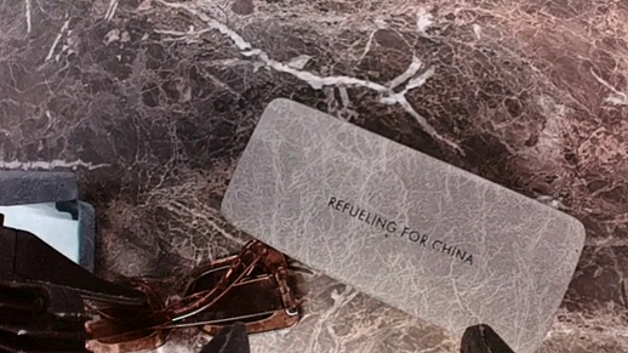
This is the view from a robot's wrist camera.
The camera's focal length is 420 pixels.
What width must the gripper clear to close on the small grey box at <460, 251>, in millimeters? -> Best guess: 64 mm.
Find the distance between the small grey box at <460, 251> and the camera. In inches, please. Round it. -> Somewhere near 6 in.
